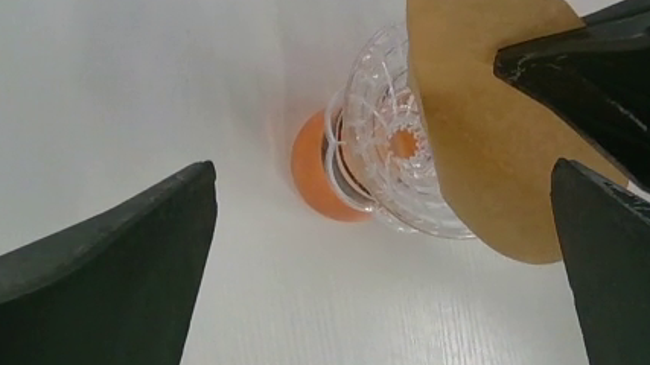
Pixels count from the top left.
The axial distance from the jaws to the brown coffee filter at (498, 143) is 0.053m.
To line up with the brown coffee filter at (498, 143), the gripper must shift right.
